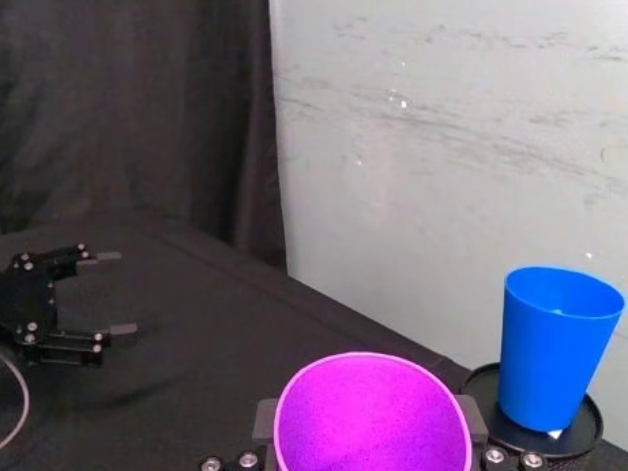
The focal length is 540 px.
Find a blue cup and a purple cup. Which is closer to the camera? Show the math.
Blue cup: at (541, 330), depth ~ 27.9 cm
Purple cup: at (372, 439), depth ~ 16.7 cm
Comparison: 16.7 < 27.9
Closer: purple cup
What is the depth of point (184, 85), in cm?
87.8
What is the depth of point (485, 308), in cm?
81.1
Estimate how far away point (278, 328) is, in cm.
56.7
